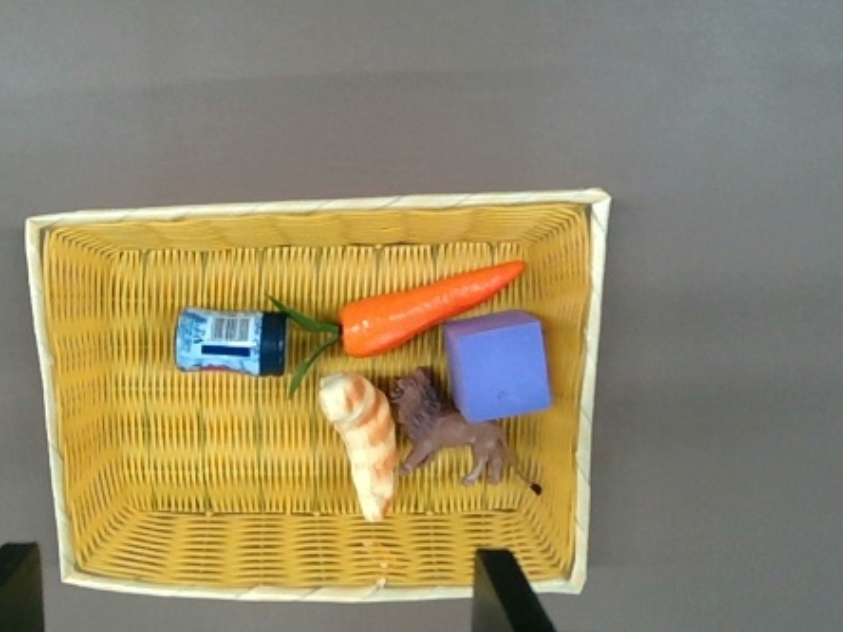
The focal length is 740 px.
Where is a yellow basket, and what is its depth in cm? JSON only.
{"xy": [202, 484], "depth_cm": 59.1}
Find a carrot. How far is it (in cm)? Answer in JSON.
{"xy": [374, 323], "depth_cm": 53.0}
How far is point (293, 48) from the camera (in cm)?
52.8
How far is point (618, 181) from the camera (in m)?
0.534
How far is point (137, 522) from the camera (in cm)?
59.1
